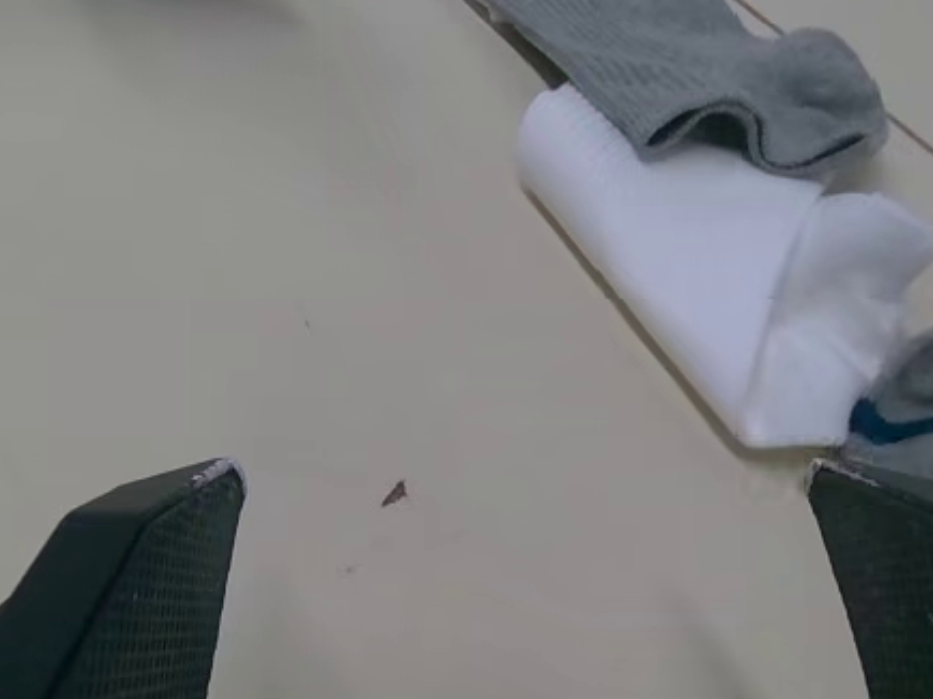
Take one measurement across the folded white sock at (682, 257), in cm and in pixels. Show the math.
Real size ≈ 10.2 cm
Opposite edges: (520, 180), (889, 356)
Apparent size = √((889 - 520)² + (356 - 180)²) = 409 px
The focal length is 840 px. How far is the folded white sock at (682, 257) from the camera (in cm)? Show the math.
Distance = focal length × real size / apparent size = 840 × 10.2 / 409 = 20.9 cm
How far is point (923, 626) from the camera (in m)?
0.079
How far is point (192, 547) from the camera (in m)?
0.087
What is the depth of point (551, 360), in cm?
19.2
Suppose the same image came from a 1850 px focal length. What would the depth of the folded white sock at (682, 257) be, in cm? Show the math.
Distance = focal length × real size / apparent size = 1850 × 10.2 / 409 = 46.1 cm
